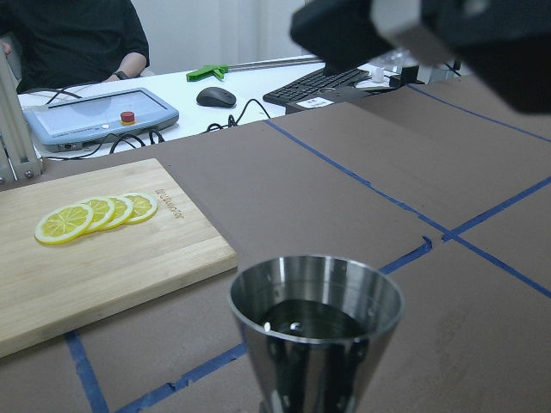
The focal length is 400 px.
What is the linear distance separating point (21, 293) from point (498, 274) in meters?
0.456

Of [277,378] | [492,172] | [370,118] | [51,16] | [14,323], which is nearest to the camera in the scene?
[277,378]

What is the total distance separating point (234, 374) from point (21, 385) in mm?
156

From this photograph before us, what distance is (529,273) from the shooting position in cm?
42.0

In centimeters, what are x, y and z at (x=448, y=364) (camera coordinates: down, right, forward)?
(12.6, 13.9, 32.3)

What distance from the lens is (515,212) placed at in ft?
1.689

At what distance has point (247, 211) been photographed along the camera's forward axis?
0.491 m

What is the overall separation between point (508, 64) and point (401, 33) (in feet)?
0.154

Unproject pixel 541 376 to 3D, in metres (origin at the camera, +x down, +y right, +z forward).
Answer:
(0.134, 0.212, 0.317)

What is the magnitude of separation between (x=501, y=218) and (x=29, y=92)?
1.161 m

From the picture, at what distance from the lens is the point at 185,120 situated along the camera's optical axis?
3.209 feet

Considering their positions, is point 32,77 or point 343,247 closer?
point 343,247

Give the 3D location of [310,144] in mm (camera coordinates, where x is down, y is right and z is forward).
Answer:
(-106, 57, 659)

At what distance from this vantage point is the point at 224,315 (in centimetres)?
35.5

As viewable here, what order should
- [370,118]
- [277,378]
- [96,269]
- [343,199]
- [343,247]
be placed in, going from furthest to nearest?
[370,118] > [343,199] > [343,247] > [96,269] > [277,378]

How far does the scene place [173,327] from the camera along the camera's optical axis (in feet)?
1.119

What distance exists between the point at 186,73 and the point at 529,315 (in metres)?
1.197

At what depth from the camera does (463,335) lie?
0.347 metres

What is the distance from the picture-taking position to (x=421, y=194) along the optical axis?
54.3cm

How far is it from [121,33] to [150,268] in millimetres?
1563

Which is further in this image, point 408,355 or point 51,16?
point 51,16

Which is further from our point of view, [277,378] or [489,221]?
[489,221]

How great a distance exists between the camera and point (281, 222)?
476 mm
